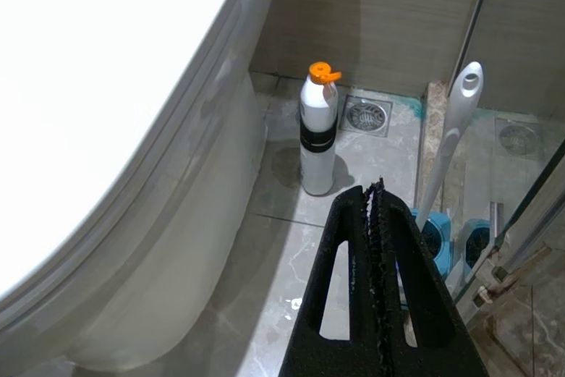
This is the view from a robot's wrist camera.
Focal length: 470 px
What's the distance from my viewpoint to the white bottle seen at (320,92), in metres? 0.704 m
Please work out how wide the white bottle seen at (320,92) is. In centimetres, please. 5.8 cm
